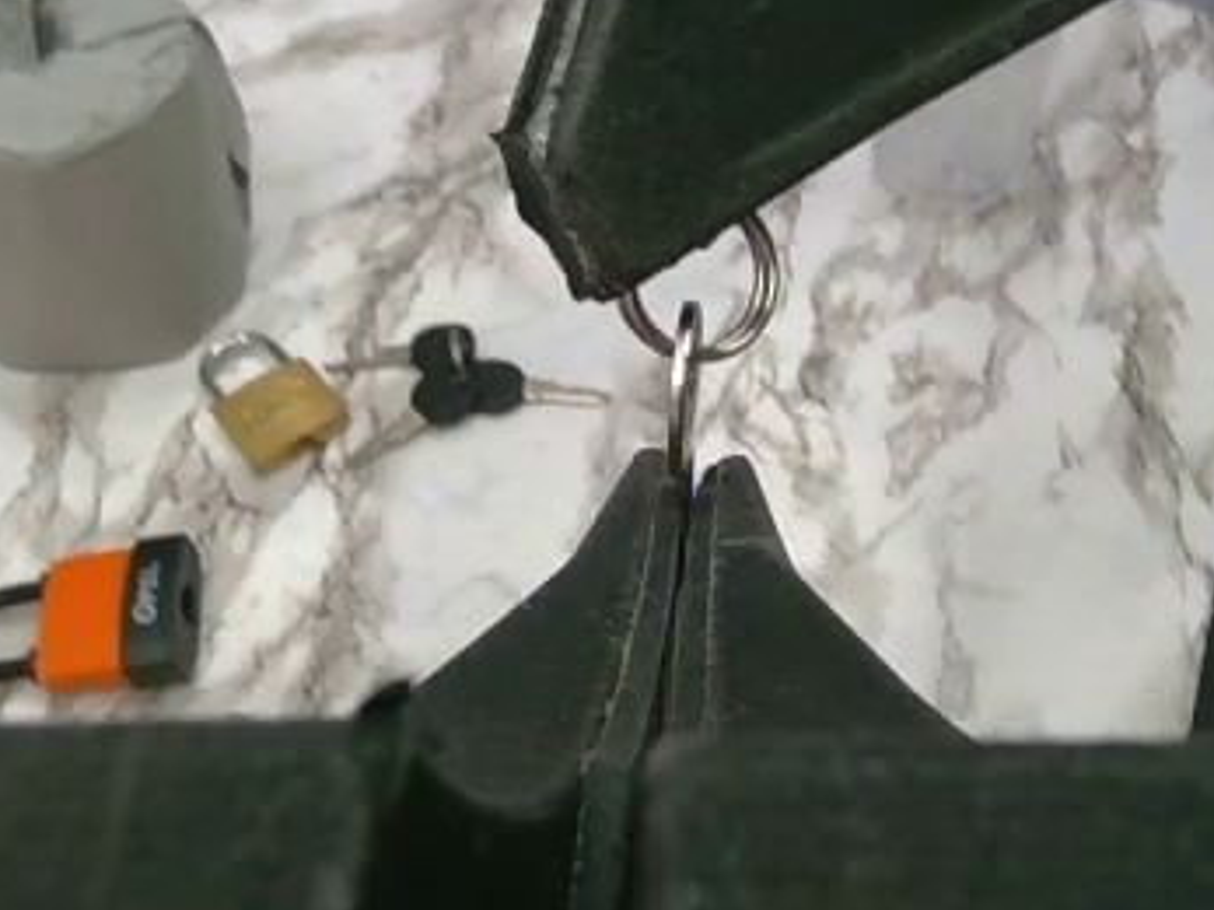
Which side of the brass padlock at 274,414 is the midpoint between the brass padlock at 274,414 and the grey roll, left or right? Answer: left
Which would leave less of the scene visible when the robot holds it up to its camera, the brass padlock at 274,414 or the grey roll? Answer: the grey roll
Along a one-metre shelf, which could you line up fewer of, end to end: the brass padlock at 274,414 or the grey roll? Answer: the grey roll
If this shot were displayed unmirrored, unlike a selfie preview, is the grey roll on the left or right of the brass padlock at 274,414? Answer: left
